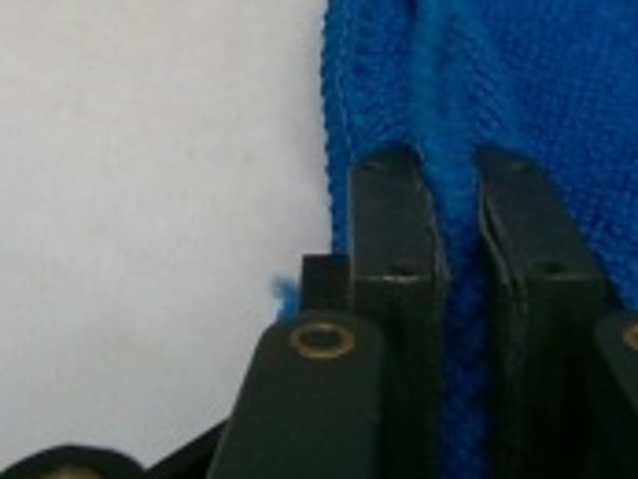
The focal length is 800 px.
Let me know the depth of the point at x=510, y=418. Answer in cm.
7.9cm.
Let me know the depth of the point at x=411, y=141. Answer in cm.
10.0cm.
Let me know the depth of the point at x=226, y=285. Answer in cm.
11.8cm.
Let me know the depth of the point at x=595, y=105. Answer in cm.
11.2cm.
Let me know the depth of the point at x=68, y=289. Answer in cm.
11.8cm.
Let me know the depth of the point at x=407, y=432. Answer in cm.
7.7cm.
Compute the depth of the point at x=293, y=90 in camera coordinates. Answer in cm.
The point at x=293, y=90 sits about 12.5cm away.
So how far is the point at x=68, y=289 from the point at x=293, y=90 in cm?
~4.5cm
